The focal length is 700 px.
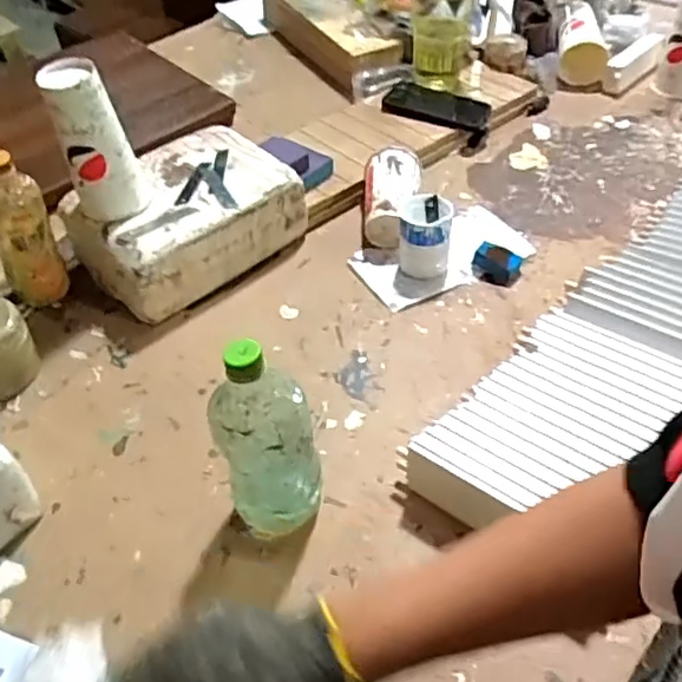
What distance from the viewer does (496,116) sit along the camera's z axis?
1.197 meters

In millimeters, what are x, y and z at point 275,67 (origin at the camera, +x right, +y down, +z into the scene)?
(-133, -553, 1413)

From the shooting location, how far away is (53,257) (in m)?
0.864

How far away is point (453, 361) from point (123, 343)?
397 mm

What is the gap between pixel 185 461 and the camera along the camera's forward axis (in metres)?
0.722

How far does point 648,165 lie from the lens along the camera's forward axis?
1.104 m

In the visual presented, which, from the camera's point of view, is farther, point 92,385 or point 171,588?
point 92,385

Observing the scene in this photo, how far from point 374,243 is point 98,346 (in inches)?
15.31

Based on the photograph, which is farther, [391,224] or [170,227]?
[391,224]

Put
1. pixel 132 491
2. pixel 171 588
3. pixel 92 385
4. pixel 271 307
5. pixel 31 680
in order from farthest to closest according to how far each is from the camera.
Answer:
pixel 271 307 > pixel 92 385 > pixel 132 491 > pixel 171 588 > pixel 31 680

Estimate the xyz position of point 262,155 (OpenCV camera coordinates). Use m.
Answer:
(-0.110, -0.260, 0.976)

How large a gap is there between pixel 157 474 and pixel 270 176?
1.382 ft

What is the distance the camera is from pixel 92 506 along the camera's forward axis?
0.683 meters

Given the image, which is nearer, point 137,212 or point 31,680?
point 31,680

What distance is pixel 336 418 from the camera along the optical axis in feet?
2.452

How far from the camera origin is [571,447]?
0.619 meters

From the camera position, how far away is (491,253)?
36.28 inches

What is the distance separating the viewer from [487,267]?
2.998ft

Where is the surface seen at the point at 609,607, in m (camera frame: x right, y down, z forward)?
(0.155, 0.153, 0.402)

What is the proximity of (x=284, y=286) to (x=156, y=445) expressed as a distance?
0.915 feet

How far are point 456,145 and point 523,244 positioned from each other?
0.274 metres

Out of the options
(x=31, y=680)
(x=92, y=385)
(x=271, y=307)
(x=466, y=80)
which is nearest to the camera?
(x=31, y=680)

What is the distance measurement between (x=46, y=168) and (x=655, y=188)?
1021 mm
